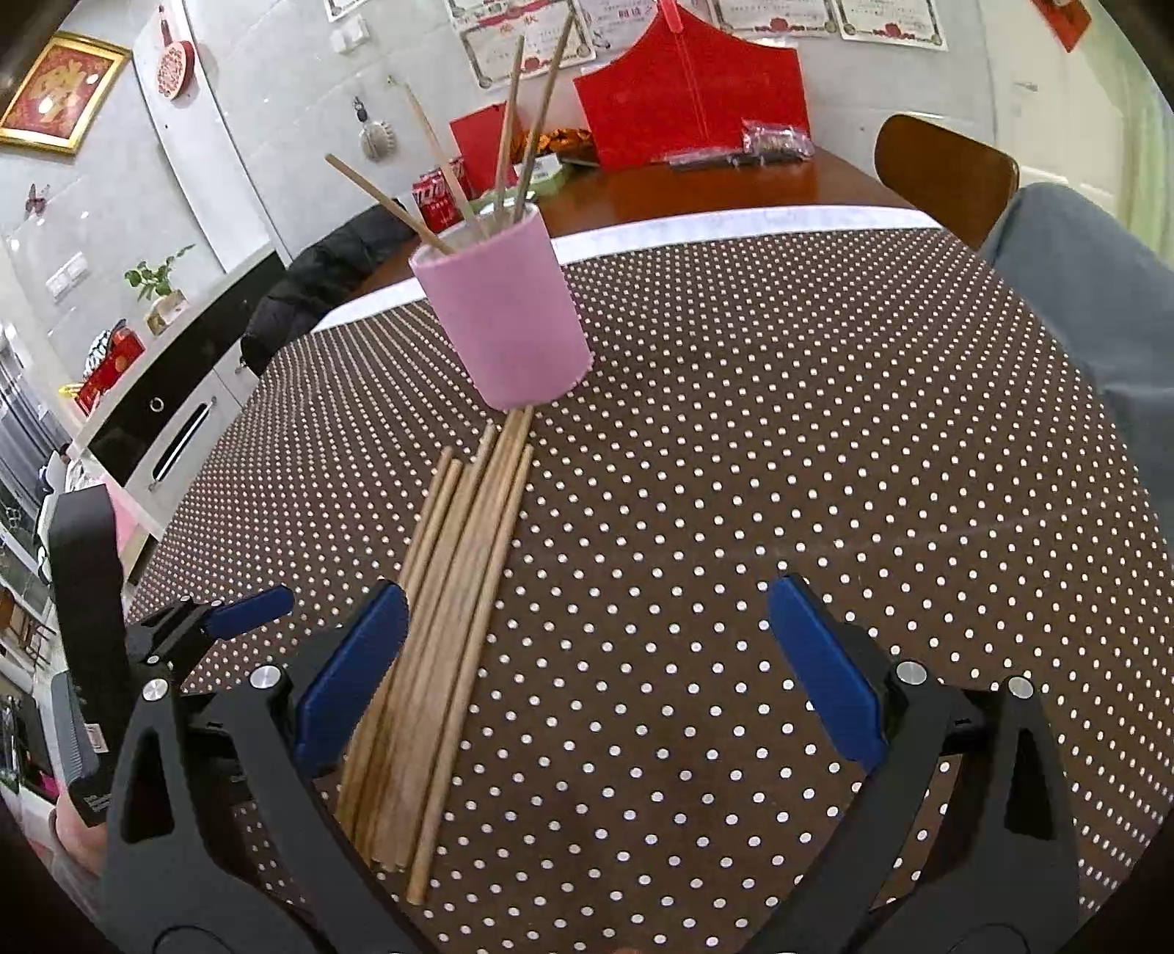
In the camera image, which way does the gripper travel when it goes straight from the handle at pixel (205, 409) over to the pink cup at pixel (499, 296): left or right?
Right
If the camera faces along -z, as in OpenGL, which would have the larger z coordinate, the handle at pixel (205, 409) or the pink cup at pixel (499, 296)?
The pink cup
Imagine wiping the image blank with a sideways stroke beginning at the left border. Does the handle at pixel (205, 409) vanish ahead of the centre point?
Yes
